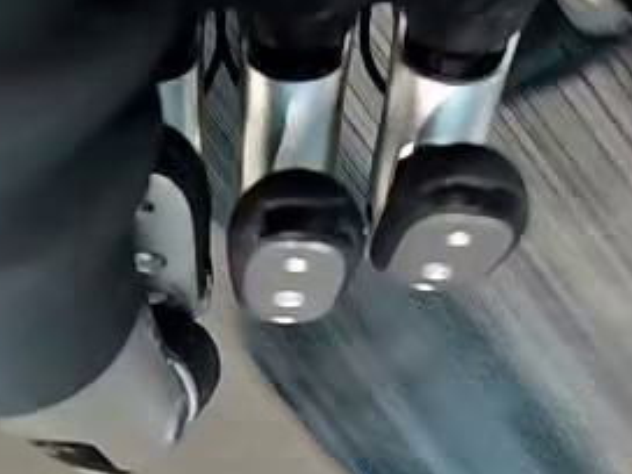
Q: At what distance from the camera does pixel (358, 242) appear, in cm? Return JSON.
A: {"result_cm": 11.7}
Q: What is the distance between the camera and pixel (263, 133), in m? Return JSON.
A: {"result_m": 0.118}
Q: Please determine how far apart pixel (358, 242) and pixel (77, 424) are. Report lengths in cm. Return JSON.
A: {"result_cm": 5.3}
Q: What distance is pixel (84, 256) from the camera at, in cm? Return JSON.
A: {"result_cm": 7.1}
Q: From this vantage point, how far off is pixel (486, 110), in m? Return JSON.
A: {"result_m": 0.114}
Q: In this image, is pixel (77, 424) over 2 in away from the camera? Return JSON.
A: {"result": true}
